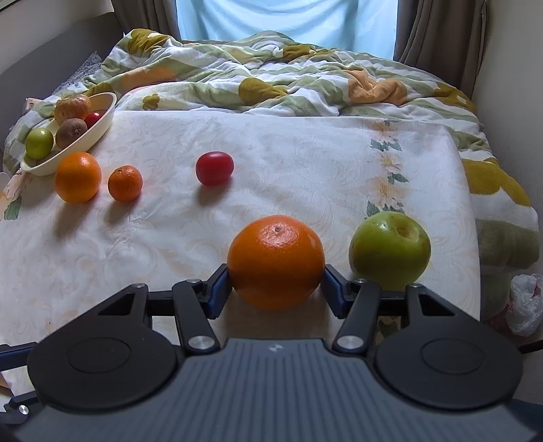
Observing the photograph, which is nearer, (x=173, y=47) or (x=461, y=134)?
(x=461, y=134)

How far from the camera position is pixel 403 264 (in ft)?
0.412

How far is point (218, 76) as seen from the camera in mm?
748

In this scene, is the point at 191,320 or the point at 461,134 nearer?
the point at 191,320

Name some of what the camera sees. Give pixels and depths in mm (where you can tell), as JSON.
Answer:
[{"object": "cream oval bowl", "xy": [98, 127], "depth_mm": 267}, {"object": "green apple", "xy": [390, 250], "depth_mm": 128}, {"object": "red tomato", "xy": [214, 168], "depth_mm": 208}, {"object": "white plastic bag", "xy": [524, 304]}, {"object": "small mandarin", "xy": [124, 183], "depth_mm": 199}]

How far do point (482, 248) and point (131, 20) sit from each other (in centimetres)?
191.0

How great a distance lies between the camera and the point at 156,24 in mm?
1102

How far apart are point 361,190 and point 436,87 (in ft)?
2.748

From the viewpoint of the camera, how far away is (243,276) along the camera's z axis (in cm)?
12.2

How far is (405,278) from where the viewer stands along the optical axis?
128 mm

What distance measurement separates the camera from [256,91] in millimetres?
632

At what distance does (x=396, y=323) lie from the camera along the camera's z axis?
133mm

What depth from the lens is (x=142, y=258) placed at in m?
0.175

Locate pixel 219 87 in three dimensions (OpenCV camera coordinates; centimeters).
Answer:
(-16.2, -35.4, 67.0)

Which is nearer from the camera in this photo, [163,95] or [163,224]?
[163,224]

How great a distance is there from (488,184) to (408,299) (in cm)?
40.8

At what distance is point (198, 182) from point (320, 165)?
11.4cm

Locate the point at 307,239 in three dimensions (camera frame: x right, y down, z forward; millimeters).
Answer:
(17, 16, 129)
